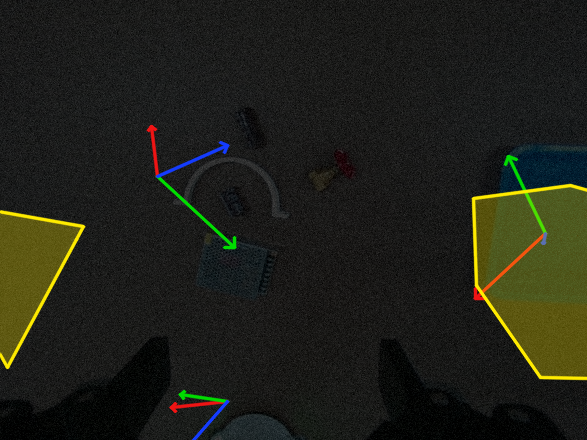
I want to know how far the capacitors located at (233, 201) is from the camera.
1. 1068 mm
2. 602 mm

2. 602 mm

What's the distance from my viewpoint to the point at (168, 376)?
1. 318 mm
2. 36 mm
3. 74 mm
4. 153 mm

4. 153 mm

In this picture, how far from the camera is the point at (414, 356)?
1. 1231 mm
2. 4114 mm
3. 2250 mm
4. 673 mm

4. 673 mm

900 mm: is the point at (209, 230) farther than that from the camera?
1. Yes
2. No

2. No

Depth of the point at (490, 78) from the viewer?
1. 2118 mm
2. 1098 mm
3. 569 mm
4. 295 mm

3. 569 mm

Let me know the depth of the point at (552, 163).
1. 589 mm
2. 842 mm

1. 589 mm

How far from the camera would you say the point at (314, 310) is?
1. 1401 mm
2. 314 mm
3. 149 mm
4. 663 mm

4. 663 mm

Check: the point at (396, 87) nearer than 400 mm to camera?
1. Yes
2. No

2. No

